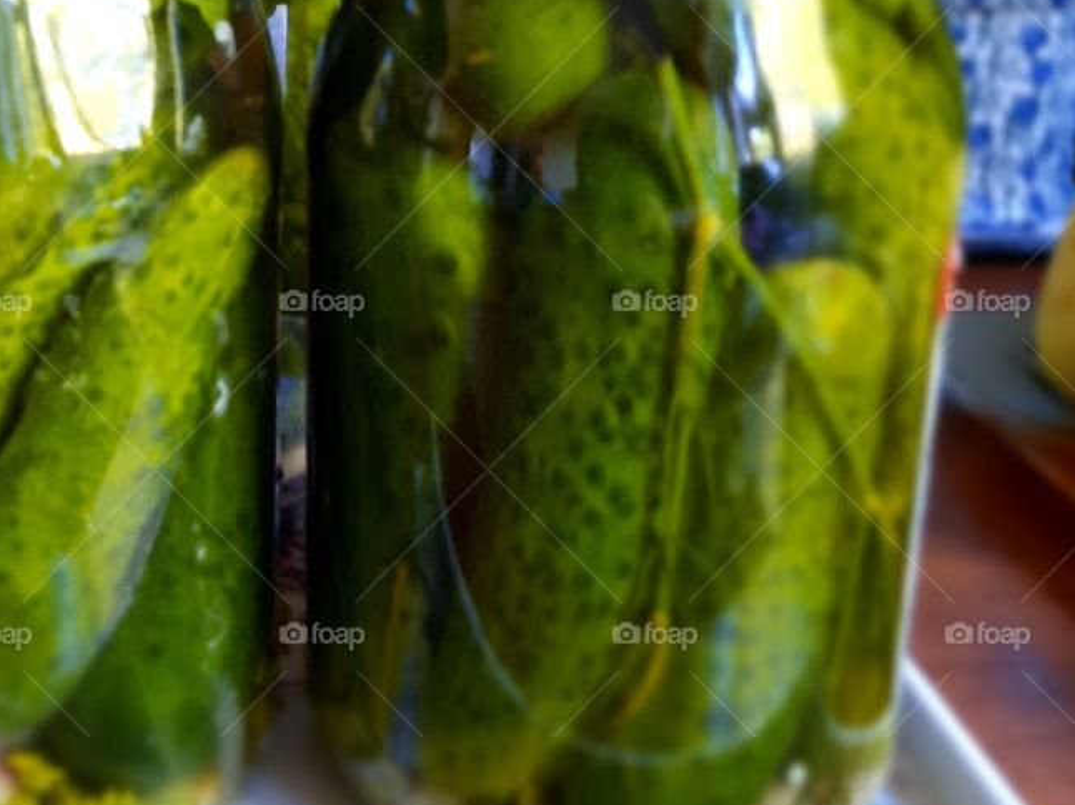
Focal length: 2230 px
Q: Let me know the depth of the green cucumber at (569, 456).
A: 33.2 centimetres
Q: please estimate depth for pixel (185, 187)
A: 34.1 centimetres
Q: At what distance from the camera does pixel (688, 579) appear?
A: 33.5 centimetres
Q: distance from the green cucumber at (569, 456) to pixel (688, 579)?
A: 2.6 centimetres
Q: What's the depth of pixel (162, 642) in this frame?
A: 35.2 centimetres
